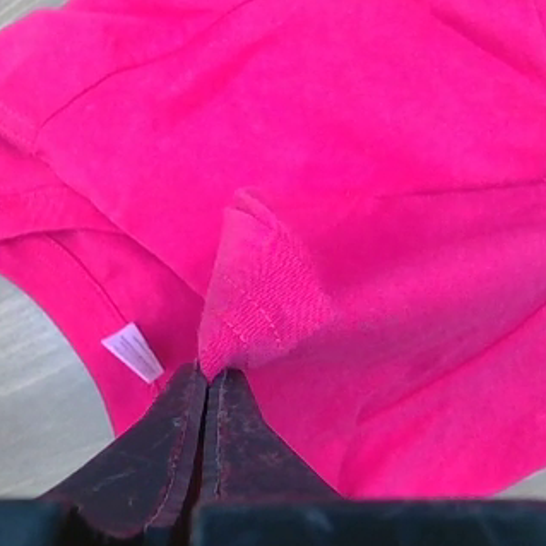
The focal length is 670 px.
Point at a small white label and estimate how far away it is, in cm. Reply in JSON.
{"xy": [125, 344], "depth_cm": 27.4}
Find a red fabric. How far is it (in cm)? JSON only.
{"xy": [411, 153], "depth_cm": 26.8}
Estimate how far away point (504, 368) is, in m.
0.268
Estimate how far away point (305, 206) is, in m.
0.271
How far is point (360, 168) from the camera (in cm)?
27.2
